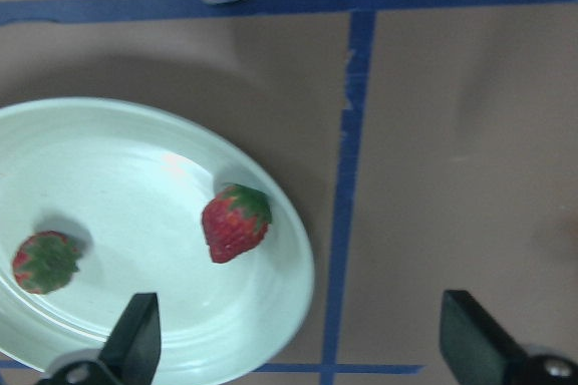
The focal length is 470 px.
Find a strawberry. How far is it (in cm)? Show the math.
Pixel: (235, 220)
Edge pixels: (204, 231), (269, 210)
Apparent size = √((269 − 204)² + (231 − 210)²) = 68 px
Actual size ≈ 3.1 cm
Distance from the camera = focal length × actual size / apparent size = 470 × 3.1 / 68 = 21.4 cm
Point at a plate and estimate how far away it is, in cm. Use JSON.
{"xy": [121, 174], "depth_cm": 21.9}
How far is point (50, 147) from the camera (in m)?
0.208
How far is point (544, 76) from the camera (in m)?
0.191
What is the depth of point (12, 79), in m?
0.200
